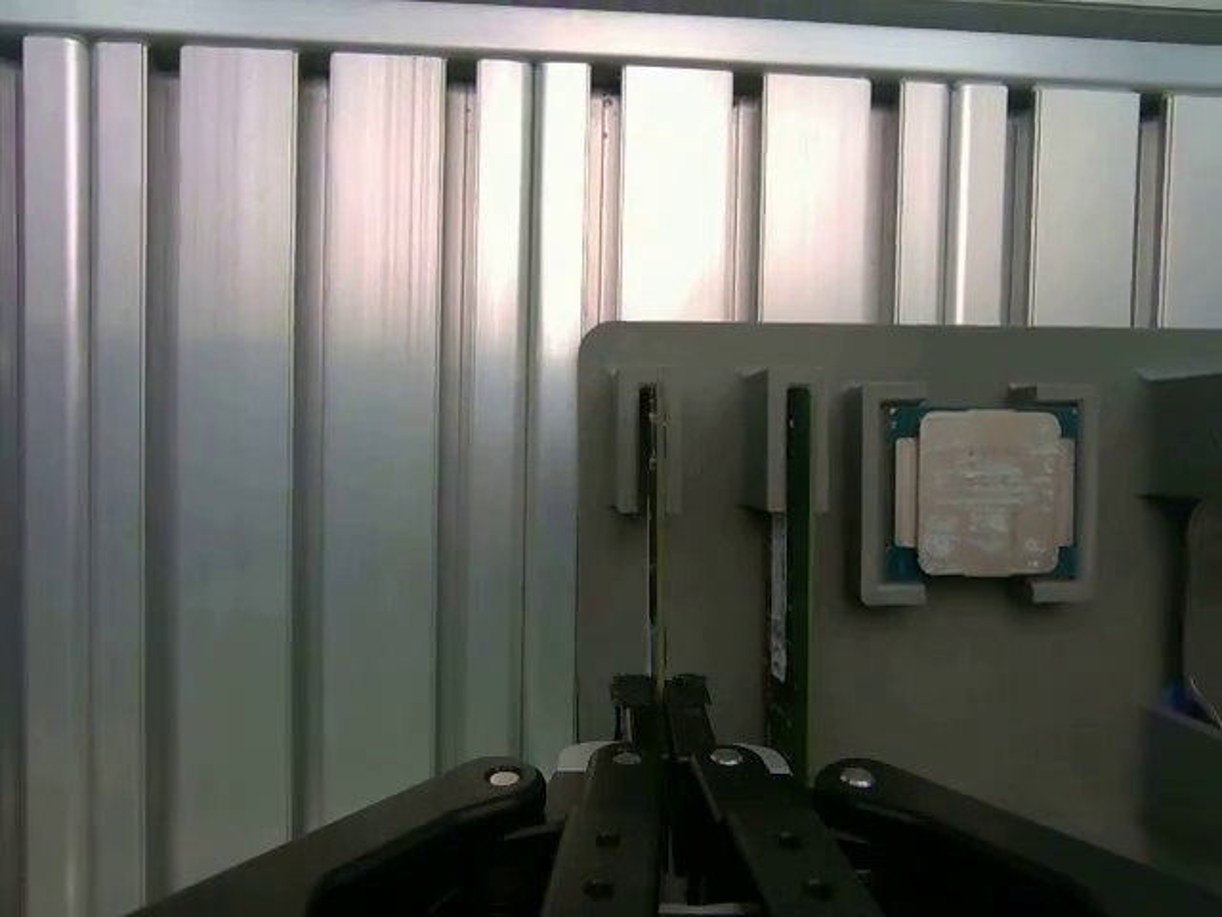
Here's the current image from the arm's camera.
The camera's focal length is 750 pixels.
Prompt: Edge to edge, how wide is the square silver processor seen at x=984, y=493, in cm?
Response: 4.0 centimeters

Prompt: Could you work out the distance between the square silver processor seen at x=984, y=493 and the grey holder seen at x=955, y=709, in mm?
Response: 62 millimeters

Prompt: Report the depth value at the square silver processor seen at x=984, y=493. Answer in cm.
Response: 19.5 centimeters

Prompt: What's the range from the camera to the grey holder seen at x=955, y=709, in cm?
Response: 20.9 centimeters

